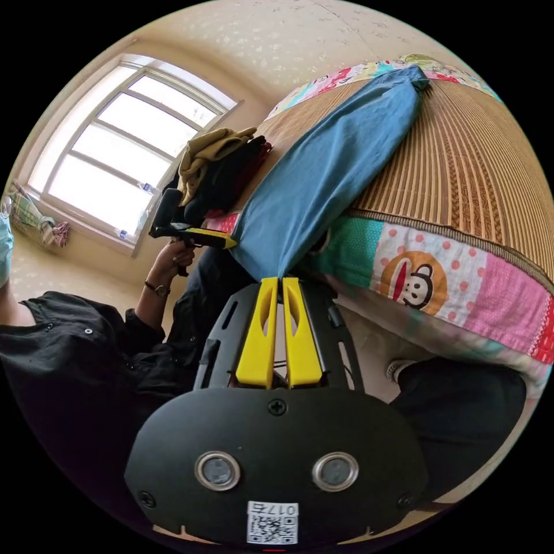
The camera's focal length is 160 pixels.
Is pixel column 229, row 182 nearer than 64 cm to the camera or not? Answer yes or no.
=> Yes
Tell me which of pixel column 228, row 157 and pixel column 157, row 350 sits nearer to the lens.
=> Pixel column 157, row 350
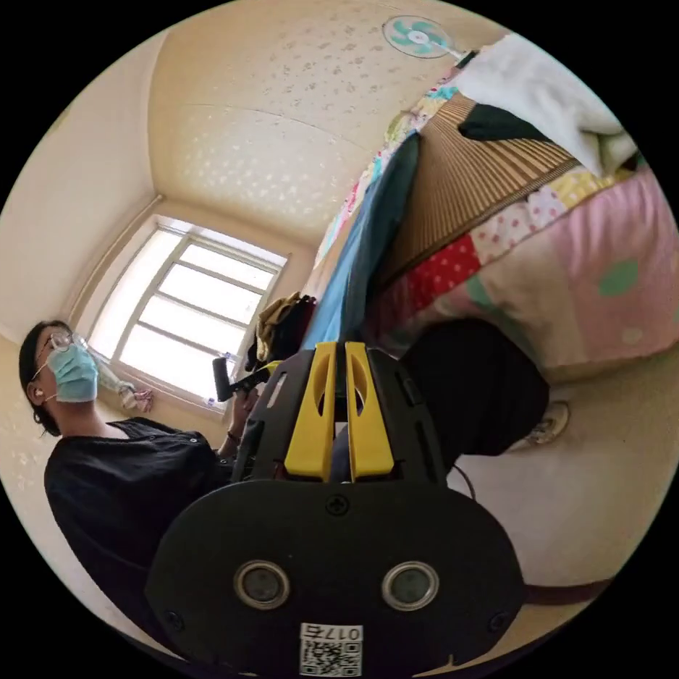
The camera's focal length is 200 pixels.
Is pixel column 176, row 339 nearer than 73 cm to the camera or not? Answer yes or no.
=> No
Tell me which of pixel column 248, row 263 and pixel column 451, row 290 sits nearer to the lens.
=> Pixel column 451, row 290
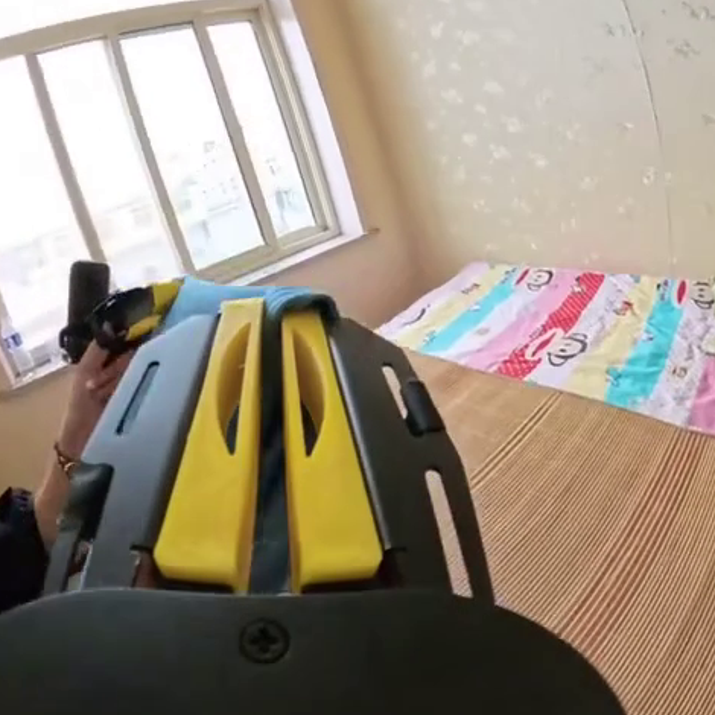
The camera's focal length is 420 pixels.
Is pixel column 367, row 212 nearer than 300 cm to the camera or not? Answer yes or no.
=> Yes
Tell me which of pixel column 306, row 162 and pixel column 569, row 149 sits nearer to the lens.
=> Pixel column 569, row 149
